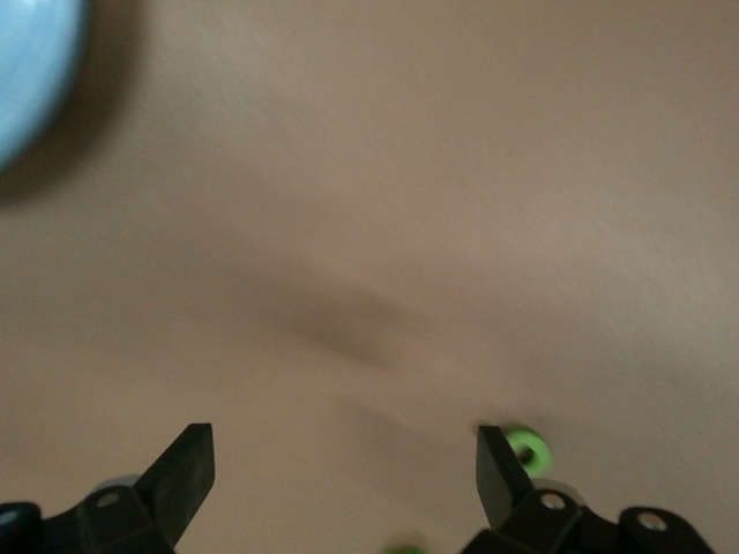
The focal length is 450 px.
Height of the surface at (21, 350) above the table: 0 inches
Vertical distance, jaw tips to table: 2 inches
